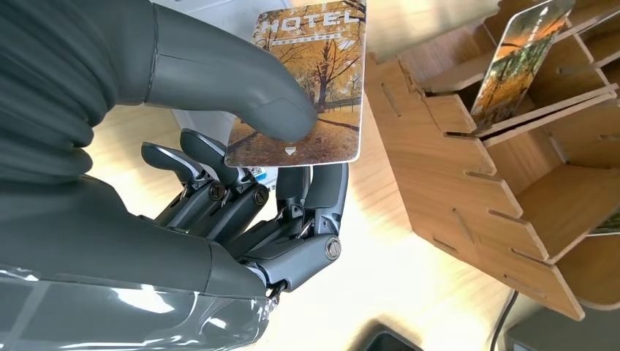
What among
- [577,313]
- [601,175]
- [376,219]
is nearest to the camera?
[577,313]

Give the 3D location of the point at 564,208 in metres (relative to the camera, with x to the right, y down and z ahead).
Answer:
(0.159, 0.018, 0.195)

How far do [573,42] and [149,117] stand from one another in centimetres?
28.9

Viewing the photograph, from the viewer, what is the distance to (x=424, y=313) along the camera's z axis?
31.8cm

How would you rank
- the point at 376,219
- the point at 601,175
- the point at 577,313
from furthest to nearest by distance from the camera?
the point at 376,219 > the point at 601,175 > the point at 577,313

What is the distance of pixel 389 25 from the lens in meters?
0.253

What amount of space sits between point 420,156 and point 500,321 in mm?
263

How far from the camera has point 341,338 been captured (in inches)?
11.24

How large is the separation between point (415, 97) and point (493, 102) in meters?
0.054

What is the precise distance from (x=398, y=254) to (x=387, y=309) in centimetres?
5.5

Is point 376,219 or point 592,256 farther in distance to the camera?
point 376,219

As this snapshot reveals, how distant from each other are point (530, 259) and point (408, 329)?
175mm

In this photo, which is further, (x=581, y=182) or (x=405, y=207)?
(x=405, y=207)

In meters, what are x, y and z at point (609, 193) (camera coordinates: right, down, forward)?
(0.184, 0.009, 0.191)

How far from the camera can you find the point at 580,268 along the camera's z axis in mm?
184

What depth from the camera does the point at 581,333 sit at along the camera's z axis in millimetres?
320

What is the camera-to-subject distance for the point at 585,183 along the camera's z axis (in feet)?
0.683

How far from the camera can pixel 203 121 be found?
0.743ft

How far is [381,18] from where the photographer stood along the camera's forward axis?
250mm

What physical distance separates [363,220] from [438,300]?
13.2cm

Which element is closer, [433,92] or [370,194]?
[433,92]

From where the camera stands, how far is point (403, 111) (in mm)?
218

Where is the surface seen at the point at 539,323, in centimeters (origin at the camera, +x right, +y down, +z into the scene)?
(26.0, 16.3, 35.1)
